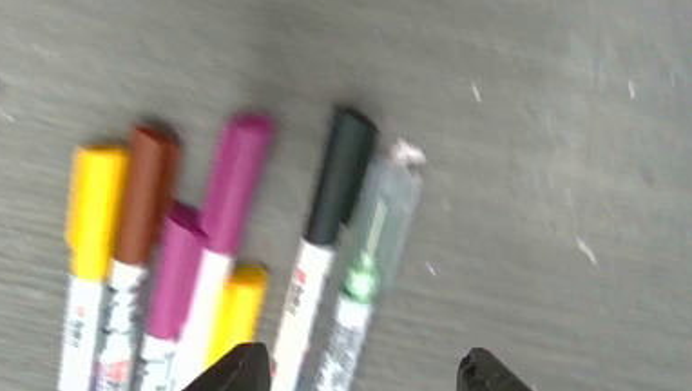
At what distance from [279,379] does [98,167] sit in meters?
0.086

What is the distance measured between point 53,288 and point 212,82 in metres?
0.085

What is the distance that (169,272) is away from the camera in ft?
0.774

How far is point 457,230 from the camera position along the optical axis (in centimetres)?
24.1

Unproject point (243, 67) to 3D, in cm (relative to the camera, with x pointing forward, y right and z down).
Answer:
(22.7, -2.9, -3.6)

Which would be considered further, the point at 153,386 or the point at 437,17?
the point at 153,386

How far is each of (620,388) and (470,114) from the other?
108mm

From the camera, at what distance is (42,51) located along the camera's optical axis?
0.227 meters

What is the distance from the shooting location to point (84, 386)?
9.88 inches

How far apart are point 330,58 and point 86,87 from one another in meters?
0.070

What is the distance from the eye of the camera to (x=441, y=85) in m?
0.227

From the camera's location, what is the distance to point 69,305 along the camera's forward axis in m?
0.243

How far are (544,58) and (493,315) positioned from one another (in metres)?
0.082

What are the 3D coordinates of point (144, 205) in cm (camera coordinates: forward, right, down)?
(23.0, -5.8, 0.3)

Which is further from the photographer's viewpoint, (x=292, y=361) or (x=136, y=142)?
(x=292, y=361)

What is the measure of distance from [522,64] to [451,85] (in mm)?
21

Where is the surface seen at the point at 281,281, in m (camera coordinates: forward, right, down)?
(0.247, -0.020, 0.027)

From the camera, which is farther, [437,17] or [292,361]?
[292,361]

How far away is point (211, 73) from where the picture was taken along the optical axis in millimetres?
228

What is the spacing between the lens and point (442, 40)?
0.223 meters

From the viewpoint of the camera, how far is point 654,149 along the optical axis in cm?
23.1
